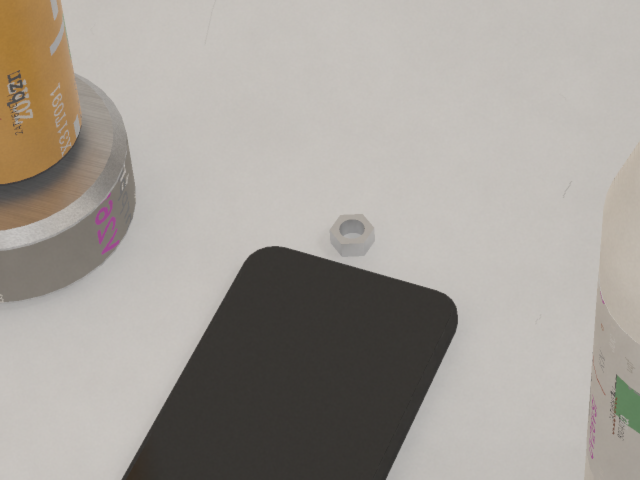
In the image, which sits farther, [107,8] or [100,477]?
[107,8]

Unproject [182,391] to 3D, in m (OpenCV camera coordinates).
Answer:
(-0.043, 0.047, 0.693)

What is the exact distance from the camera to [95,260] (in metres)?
0.73

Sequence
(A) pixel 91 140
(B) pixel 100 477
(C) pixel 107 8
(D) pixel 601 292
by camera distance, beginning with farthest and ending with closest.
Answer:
1. (C) pixel 107 8
2. (A) pixel 91 140
3. (B) pixel 100 477
4. (D) pixel 601 292

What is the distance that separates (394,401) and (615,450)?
102mm

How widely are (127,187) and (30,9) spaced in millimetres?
88

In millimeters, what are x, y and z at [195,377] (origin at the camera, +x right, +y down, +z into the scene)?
(-39, 43, 697)

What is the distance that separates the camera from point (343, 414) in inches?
26.95

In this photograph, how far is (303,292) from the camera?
2.353 ft

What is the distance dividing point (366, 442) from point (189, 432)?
5.4 centimetres

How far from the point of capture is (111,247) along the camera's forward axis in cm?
73.5

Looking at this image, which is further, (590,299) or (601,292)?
(590,299)

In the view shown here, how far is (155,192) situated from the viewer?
760 mm

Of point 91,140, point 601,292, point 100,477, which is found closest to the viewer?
point 601,292

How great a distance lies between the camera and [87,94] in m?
0.74

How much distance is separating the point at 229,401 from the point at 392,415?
0.166 ft

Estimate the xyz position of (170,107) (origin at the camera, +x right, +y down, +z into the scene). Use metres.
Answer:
(-0.053, -0.047, 0.786)

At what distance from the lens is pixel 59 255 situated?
0.72m

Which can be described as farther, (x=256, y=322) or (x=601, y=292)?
(x=256, y=322)

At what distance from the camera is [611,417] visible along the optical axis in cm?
59.5

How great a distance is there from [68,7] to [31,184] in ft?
0.41

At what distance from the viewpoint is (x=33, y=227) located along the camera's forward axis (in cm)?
70.6

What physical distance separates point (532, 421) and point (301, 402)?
0.235 ft
